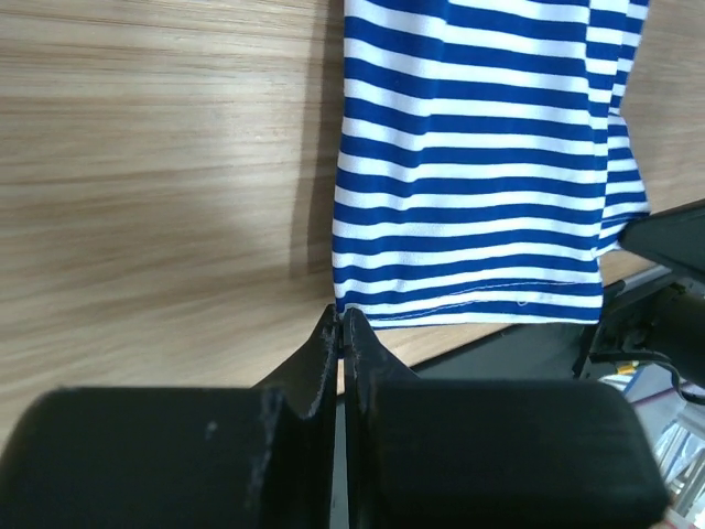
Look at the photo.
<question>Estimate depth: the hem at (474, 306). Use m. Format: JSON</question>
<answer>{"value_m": 0.182}</answer>
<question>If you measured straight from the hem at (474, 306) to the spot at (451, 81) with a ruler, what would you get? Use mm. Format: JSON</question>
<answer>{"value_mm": 89}</answer>
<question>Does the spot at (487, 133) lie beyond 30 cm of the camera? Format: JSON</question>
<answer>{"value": false}</answer>
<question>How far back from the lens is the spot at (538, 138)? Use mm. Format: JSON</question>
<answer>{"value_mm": 165}</answer>
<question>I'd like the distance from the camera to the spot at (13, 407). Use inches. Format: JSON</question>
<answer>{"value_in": 4.4}</answer>
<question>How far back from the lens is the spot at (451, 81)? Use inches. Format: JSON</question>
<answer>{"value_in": 5.6}</answer>
